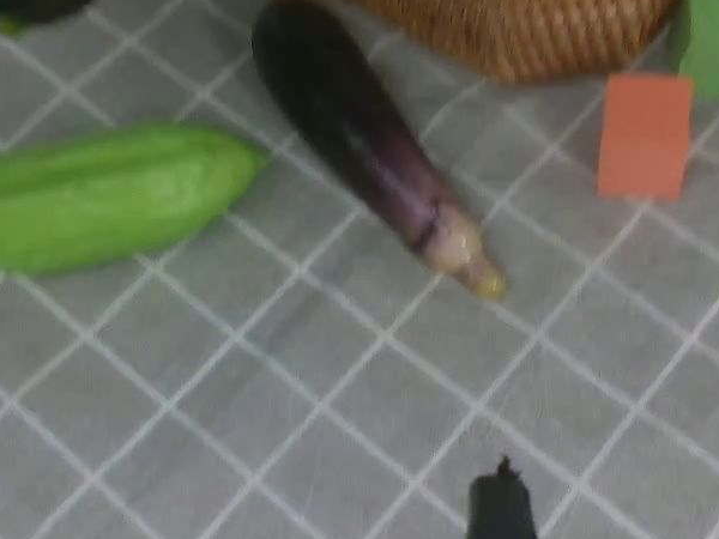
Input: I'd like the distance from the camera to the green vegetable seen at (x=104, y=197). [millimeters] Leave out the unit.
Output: 433
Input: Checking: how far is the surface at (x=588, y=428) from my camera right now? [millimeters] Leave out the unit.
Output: 425
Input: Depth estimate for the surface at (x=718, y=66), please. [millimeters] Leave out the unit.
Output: 484
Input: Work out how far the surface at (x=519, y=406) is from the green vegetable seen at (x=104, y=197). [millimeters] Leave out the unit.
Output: 184
